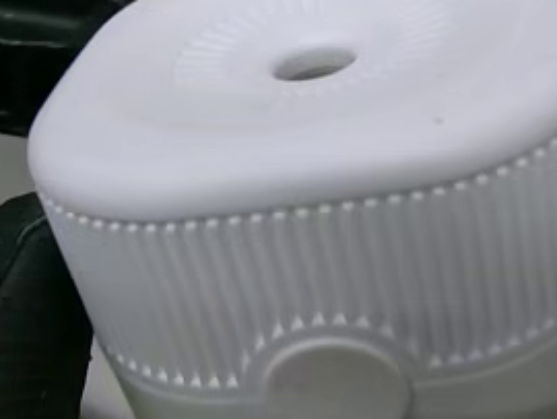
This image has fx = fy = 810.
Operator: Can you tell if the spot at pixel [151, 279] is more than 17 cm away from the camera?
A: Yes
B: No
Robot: B
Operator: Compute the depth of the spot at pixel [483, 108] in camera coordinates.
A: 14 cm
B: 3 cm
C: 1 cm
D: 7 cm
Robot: D
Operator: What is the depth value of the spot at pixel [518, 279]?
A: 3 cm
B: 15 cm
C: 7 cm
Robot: C
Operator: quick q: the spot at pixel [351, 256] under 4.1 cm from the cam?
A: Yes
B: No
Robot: B
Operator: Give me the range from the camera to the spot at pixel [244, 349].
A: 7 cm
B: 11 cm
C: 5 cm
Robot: A
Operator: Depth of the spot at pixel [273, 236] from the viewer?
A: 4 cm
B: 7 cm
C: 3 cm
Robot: B
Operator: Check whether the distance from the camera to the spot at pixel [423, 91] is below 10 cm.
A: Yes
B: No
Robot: A
